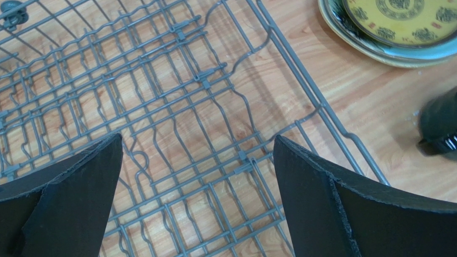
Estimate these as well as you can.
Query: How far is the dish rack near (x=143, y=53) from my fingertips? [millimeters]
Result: Approx. 270 mm
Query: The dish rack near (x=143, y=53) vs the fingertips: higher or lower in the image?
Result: Higher
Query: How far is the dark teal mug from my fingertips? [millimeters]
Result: Approx. 288 mm
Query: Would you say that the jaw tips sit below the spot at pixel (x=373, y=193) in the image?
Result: No
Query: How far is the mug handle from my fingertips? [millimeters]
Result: Approx. 255 mm
